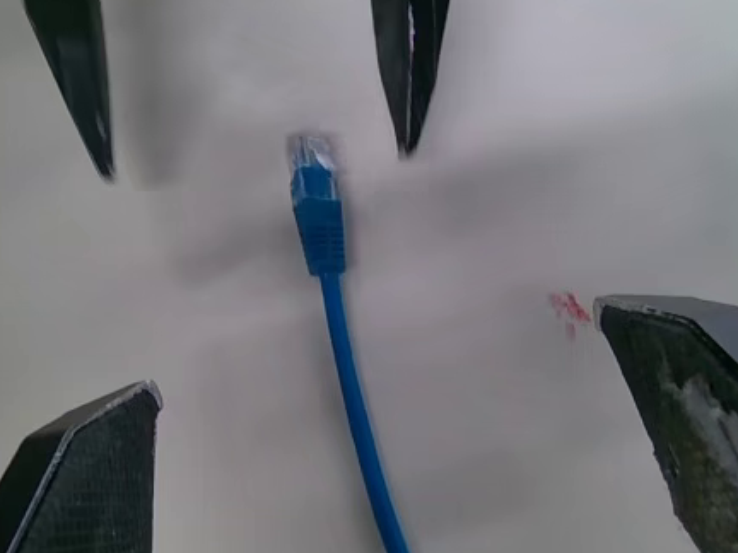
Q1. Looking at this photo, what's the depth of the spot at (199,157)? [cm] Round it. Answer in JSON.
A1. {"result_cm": 20}

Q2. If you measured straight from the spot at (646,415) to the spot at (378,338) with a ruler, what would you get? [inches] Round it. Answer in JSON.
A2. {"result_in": 4}

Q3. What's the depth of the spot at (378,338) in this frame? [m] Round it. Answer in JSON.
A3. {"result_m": 0.18}

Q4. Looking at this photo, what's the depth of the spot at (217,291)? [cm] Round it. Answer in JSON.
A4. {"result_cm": 19}

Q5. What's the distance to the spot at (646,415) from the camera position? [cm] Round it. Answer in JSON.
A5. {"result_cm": 9}

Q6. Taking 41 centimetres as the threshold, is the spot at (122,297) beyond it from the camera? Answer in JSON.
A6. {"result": false}

